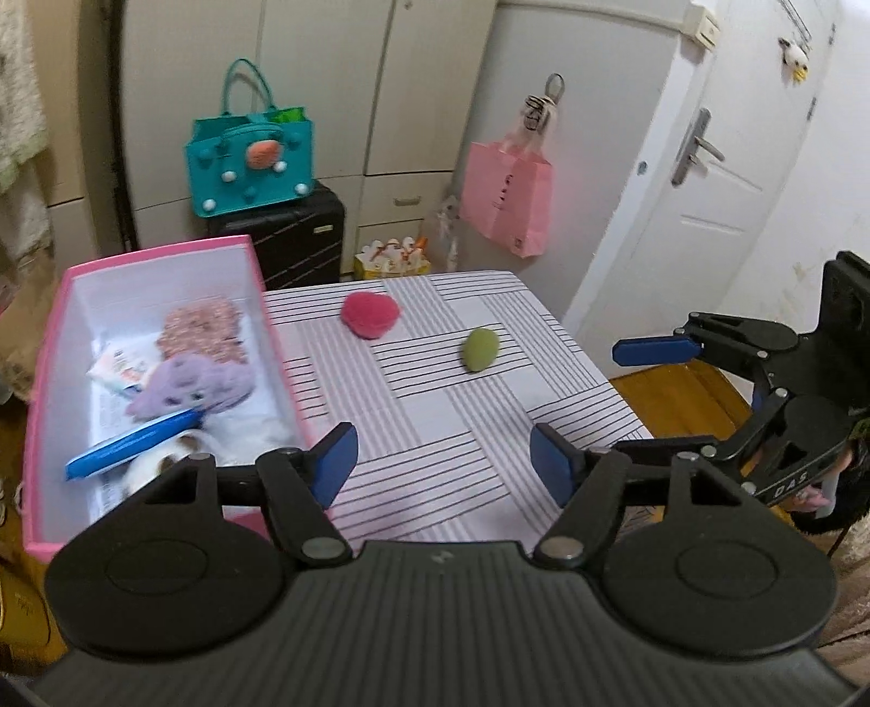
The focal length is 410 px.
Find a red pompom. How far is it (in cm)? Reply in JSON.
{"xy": [370, 315], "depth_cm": 44.4}
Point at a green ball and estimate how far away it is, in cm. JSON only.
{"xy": [482, 345], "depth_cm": 44.9}
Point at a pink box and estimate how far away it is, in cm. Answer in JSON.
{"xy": [116, 298], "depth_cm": 32.1}
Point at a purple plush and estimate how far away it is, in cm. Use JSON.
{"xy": [185, 381], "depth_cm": 26.5}
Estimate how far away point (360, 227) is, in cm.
131.4
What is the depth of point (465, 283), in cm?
59.0
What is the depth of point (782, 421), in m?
0.141
